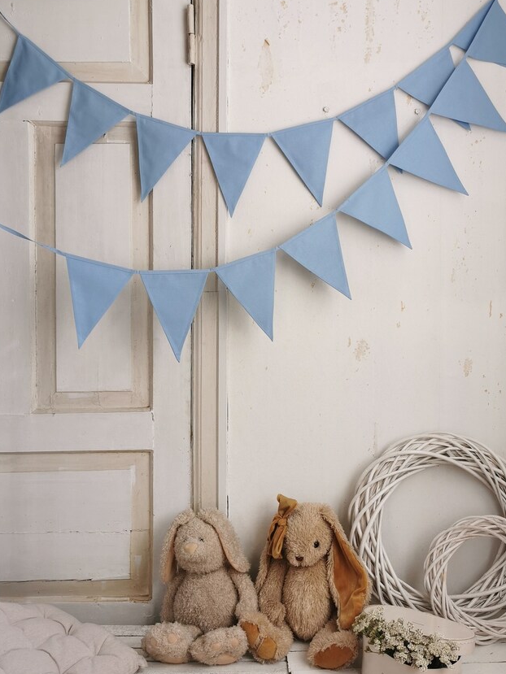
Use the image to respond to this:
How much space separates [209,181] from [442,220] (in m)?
0.64

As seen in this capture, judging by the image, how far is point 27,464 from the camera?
5.91 ft

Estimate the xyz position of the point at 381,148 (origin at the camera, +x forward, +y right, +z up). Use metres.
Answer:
(1.73, 0.34, 0.51)

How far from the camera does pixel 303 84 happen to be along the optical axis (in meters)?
1.73

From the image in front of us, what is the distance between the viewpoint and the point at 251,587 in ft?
5.59

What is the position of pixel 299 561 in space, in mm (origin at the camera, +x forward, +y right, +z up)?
(1657, 117, -555)

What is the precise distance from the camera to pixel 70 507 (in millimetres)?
1808

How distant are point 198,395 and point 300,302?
37 centimetres

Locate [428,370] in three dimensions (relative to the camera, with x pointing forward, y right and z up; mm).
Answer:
(1812, 486, -92)

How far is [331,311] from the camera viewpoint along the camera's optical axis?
70.2 inches

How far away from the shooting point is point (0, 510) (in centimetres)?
181

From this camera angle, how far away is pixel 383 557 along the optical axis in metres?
1.73

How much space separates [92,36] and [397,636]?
1.64 meters

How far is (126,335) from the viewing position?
5.84 feet

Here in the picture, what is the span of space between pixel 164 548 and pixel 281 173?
1023 millimetres

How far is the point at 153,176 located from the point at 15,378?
25.8 inches

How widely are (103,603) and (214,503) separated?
397 mm

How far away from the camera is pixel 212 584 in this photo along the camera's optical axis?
5.50ft
